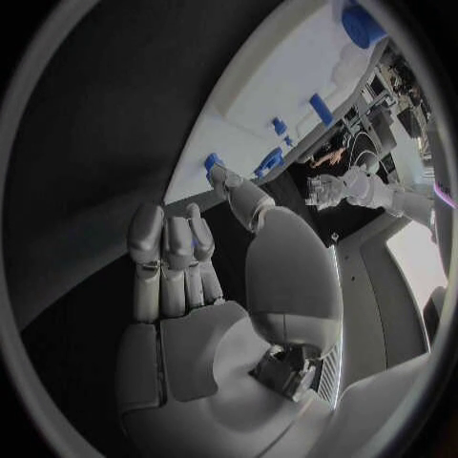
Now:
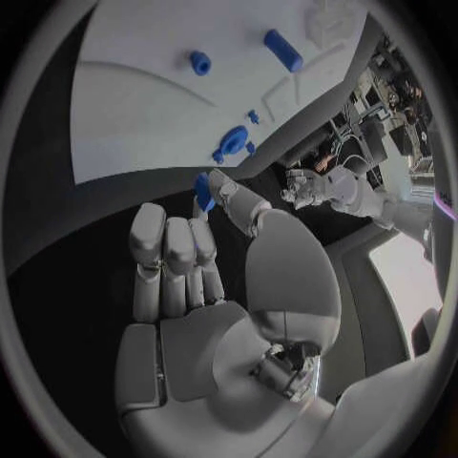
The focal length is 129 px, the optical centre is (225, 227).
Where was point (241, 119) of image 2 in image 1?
[279, 143]
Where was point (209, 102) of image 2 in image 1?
[265, 138]
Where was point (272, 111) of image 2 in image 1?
[301, 133]
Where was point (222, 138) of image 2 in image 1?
[264, 159]
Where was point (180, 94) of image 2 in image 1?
[252, 137]
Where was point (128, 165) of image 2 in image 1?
[202, 188]
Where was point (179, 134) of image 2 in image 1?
[241, 162]
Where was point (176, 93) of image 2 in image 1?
[250, 137]
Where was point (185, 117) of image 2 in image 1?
[248, 151]
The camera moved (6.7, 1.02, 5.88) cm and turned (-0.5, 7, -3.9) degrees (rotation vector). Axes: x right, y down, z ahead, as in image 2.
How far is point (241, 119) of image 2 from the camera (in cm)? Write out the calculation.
Match in image 1: (279, 143)
Lens distortion: too large to triangulate
Depth by eye ≈ 19.2 cm
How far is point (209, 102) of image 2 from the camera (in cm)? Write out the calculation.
Match in image 1: (265, 138)
Lens distortion: too large to triangulate
Depth by eye ≈ 12.6 cm
